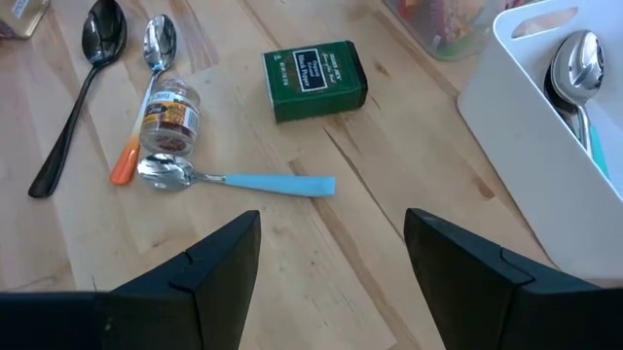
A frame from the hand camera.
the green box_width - 80mm
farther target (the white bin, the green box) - The green box
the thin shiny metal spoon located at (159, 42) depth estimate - 296mm
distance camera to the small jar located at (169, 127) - 236mm
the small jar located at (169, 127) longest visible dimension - 59mm
